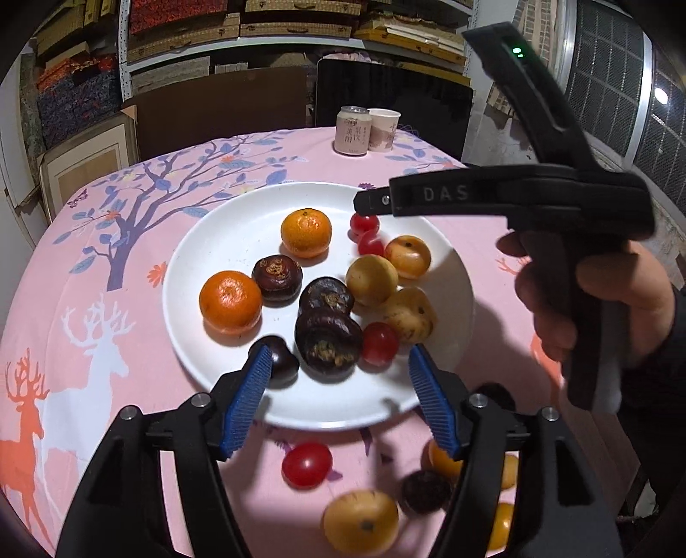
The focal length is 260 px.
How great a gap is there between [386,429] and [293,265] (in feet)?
0.47

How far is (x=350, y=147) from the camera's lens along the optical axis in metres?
0.45

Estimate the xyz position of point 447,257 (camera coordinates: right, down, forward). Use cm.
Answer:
(10.4, -2.5, 23.8)

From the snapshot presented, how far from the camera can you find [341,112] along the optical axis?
1.352 ft

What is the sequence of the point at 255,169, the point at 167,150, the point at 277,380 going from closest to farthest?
1. the point at 277,380
2. the point at 255,169
3. the point at 167,150

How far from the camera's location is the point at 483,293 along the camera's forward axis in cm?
24.9

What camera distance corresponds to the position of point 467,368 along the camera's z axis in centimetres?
19.1

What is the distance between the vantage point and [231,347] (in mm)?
177

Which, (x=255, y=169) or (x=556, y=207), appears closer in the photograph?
(x=556, y=207)

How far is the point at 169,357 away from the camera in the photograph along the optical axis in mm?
170

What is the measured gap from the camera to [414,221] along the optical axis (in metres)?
0.27

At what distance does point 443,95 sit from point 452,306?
1539 mm

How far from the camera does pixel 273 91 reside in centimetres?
97.4

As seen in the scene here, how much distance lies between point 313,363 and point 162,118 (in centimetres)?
130.6

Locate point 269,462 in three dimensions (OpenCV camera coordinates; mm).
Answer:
(-44, 113, 134)

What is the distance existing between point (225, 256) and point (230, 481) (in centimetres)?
19.3

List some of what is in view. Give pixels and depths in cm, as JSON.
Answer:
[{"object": "round white ceramic plate", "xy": [223, 241], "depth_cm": 24.2}]

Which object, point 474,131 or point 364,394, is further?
point 474,131
